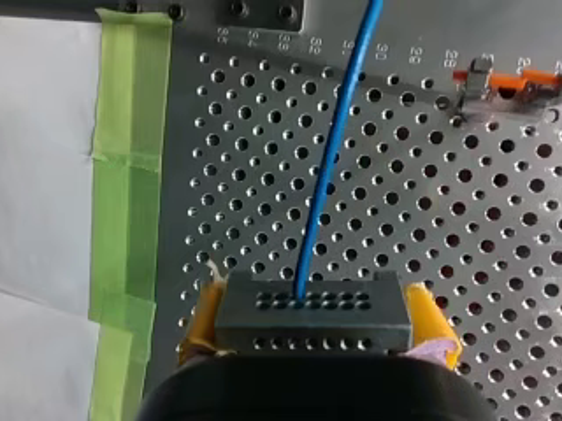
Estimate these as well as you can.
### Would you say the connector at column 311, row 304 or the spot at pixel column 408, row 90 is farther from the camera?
the spot at pixel column 408, row 90

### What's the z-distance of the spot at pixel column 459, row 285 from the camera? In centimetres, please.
roughly 32.0 centimetres

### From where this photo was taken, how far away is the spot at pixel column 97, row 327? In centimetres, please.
roughly 39.5 centimetres

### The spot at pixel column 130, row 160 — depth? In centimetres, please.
roughly 36.7 centimetres

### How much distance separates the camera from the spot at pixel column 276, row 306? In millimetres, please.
roughly 116 millimetres

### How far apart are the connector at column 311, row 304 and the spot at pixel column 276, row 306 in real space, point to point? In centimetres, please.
roughly 0.8 centimetres

